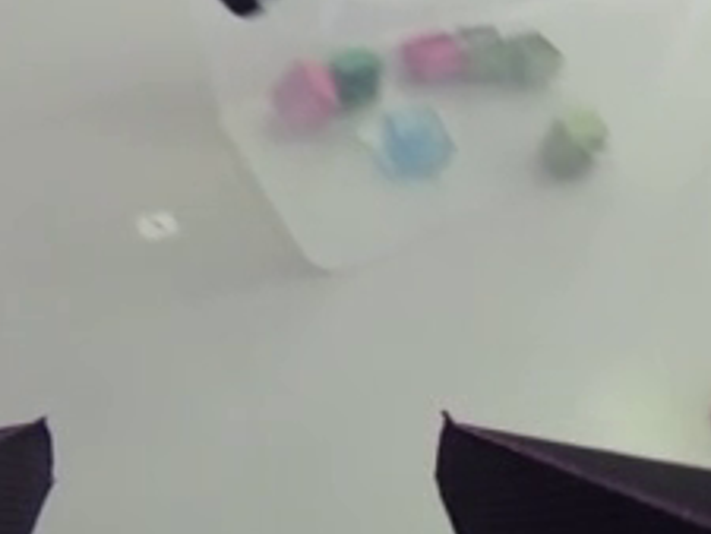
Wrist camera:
<question>Check which of point (475, 99) and point (513, 516) is farther from the camera.</question>
<answer>point (475, 99)</answer>
<question>how far past point (554, 488) is point (390, 121), depth-wise
Measure in cm. Roughly is fine.</question>
<answer>20</answer>
<question>Camera distance of point (267, 434)? Measure in cm. Roughly is fine.</question>
<answer>31</answer>
<question>Estimate the distance from the camera to point (52, 345). Measure in cm. Roughly is fine.</question>
<answer>32</answer>
<question>How far does point (314, 428) lie from the point of view of this shot? Measure in cm. Roughly is fine.</question>
<answer>31</answer>
<question>Give me the direct distance from point (475, 99) to point (554, 488). Measure in cm. Roughly is fine.</question>
<answer>24</answer>
